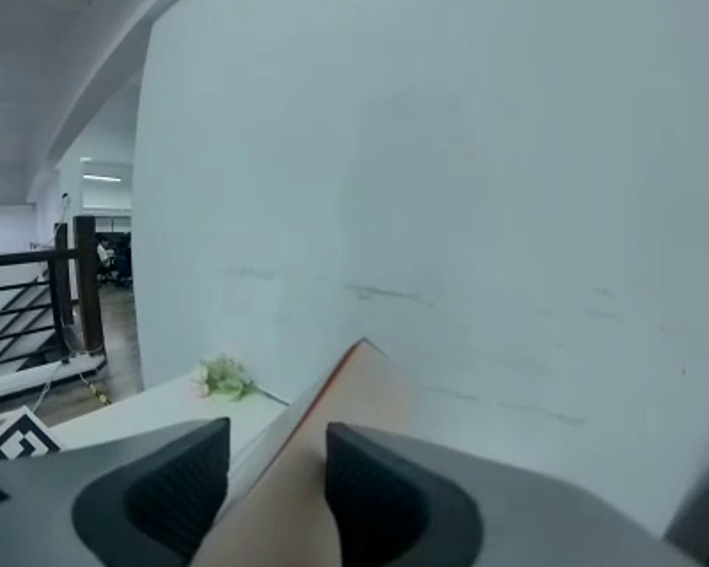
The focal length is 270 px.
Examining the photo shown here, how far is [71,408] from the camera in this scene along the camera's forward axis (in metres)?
1.015

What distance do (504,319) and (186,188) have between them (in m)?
0.840

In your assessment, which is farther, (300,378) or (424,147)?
(300,378)

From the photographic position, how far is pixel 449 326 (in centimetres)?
44.9

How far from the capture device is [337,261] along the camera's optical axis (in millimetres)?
513

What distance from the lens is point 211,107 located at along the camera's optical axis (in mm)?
597

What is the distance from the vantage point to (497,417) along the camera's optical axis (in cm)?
42.7

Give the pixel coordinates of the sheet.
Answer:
(307, 419)

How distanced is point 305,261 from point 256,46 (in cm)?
57.6

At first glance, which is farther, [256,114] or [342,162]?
[256,114]

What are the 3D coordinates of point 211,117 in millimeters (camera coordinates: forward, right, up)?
(601, -369, 471)

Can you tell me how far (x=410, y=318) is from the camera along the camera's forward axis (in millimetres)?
473

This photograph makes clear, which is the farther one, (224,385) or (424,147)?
(224,385)

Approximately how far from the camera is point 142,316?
2.807 ft

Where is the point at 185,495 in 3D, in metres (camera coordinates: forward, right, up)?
(0.059, -0.049, -0.068)

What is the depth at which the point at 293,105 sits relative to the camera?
509mm

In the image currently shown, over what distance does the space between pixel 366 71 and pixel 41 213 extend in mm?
5801

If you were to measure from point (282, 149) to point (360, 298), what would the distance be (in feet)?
1.177
